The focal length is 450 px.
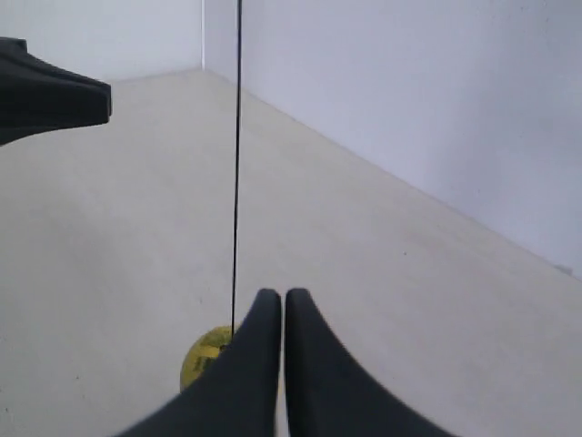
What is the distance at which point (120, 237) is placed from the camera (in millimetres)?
556

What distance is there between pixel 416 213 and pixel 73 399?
0.491m

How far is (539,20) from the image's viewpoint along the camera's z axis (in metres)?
0.483

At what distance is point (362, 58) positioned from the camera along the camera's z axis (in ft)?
2.241

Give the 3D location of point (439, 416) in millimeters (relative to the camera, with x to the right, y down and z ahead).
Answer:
(130, 189, 393)

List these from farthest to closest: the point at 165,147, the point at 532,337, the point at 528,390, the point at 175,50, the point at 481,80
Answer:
the point at 175,50 → the point at 165,147 → the point at 481,80 → the point at 532,337 → the point at 528,390

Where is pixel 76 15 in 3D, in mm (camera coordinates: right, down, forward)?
(-371, -321, 788)

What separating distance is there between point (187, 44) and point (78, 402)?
2.547ft

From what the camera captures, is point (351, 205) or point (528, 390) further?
point (351, 205)

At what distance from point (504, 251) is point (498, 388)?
0.758 feet

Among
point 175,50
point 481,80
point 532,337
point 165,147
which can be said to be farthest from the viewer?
point 175,50

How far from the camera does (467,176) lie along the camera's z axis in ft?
2.031

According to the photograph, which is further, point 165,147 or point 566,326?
point 165,147

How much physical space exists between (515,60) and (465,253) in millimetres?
244

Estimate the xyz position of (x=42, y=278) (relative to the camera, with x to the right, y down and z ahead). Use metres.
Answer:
(-0.267, 0.085, 0.488)

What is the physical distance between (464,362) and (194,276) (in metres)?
0.298

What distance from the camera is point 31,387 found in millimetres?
385

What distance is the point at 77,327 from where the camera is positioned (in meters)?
0.440

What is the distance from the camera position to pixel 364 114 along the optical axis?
71.9cm

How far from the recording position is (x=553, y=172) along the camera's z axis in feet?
1.739

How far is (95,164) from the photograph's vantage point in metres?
0.693

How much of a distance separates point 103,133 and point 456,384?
2.179ft

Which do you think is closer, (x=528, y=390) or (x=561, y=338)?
(x=528, y=390)
